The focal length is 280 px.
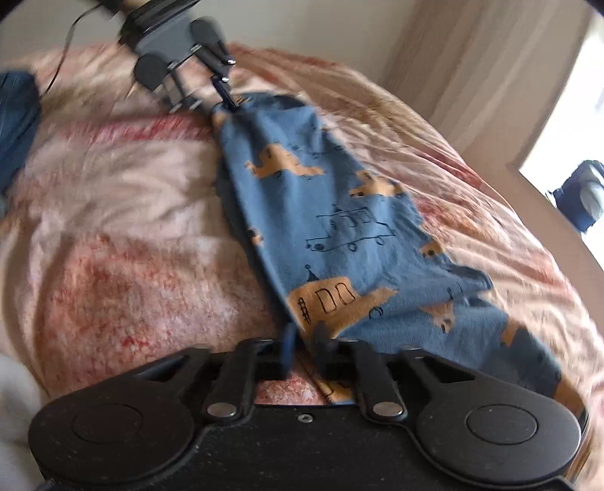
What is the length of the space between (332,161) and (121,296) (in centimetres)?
25.4

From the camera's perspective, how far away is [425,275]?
215 millimetres

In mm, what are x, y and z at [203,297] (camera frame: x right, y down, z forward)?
(-59, 21, 153)

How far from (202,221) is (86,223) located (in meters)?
0.088

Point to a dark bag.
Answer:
[581, 196]

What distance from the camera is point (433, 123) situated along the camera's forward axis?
5.379ft

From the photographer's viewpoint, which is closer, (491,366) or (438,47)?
(491,366)

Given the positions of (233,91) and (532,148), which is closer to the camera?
(233,91)

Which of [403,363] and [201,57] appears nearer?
[403,363]

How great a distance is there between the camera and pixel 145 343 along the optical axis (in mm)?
121

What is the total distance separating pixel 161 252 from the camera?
159 millimetres

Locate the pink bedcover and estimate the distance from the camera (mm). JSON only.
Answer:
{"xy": [113, 226], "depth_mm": 156}

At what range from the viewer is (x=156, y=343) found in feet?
0.405

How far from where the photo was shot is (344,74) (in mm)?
608

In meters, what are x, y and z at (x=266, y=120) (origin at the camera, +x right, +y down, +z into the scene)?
(-0.045, -0.161, 0.294)

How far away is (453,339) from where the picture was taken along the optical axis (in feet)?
0.569

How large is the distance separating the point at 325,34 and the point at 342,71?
4.818ft

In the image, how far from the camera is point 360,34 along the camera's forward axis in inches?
62.87

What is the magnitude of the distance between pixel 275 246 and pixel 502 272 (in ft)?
0.905

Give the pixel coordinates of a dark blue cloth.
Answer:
(14,121)

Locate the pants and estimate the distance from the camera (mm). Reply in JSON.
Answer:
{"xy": [339, 226], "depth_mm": 234}
